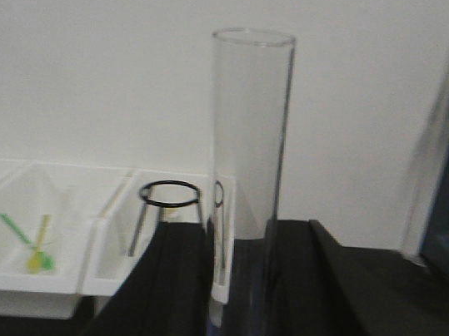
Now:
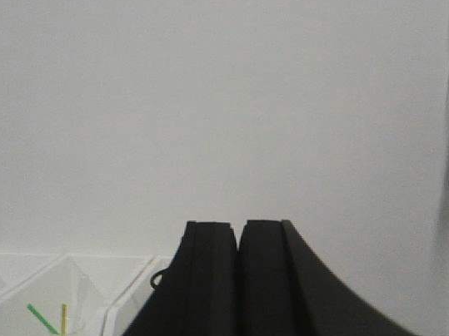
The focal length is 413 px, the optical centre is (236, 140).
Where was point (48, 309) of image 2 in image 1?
[18, 218]
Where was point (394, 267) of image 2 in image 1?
[368, 191]
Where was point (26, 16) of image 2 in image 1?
out of view
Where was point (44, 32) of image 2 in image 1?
out of view
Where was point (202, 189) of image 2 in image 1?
[191, 104]
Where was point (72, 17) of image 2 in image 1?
out of view
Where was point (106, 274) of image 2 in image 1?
[81, 184]
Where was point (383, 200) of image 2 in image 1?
[370, 129]
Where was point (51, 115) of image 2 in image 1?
[17, 2]
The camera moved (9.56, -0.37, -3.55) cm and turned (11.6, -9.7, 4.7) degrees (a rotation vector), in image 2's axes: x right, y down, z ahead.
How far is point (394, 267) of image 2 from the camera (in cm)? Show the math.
Same point in image 1: (368, 191)
Lens distortion: small
Corrected for the turn = (368, 191) rotated by (-11.6, 9.7, -4.7) degrees = (467, 271)
Parallax in x = 467 − 394 = 73 px
Pixels from centre = 467 − 236 = 231 px
Depth = (focal length × move right − pixels from centre × move ahead) / parallax = (413 × 9.56 − 231 × (-3.55)) / 73 = (3948.28 − (-820.05)) / 73 = 4768.33 / 73 = 65.3 cm
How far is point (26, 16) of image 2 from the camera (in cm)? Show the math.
Same point in image 1: out of view, so can't triangulate
Estimated depth ≈ 68.4 cm
